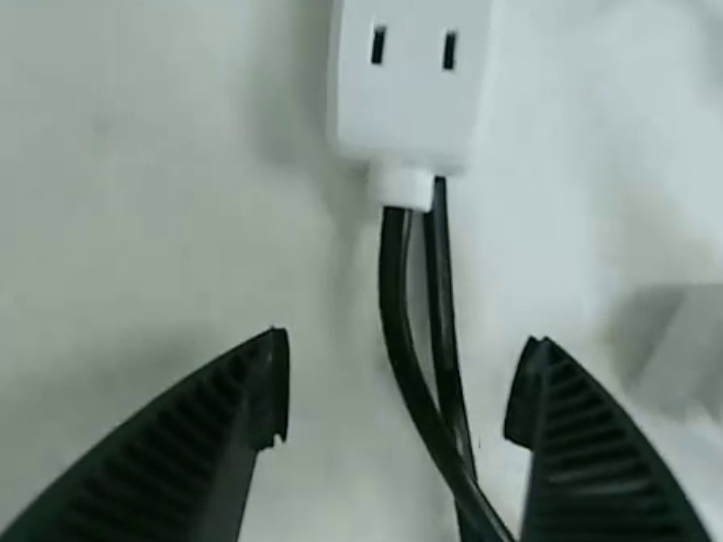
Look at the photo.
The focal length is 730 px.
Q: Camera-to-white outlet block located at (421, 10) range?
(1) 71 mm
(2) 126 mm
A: (2) 126 mm
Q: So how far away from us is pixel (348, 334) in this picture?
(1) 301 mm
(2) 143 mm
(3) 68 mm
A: (2) 143 mm
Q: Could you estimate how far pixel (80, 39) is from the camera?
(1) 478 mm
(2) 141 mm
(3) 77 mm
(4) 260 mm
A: (2) 141 mm
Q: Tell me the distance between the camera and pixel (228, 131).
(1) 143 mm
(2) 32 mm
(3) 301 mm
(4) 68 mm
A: (1) 143 mm
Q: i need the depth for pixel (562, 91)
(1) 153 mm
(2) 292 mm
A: (1) 153 mm
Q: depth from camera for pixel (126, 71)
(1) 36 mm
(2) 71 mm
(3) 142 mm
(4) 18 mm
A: (3) 142 mm
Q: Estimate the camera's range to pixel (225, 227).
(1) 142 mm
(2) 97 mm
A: (1) 142 mm
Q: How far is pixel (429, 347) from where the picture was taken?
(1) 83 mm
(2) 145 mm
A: (2) 145 mm
